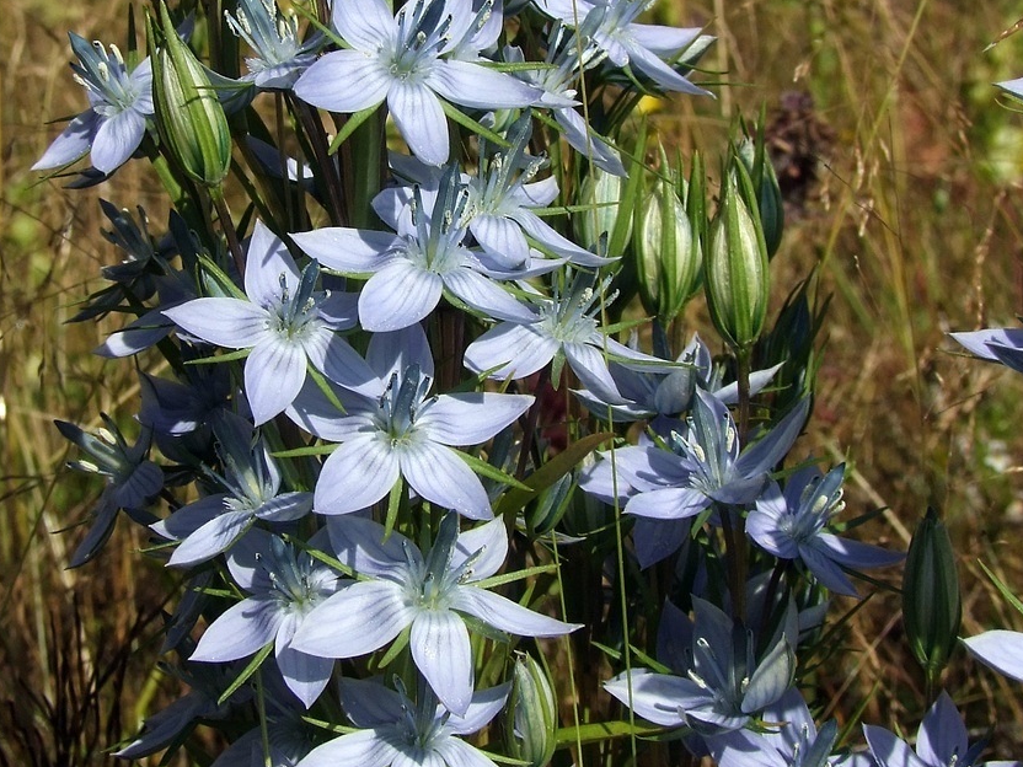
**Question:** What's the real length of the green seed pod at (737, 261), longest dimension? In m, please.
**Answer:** 0.02

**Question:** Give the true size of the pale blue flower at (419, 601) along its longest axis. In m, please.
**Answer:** 0.03

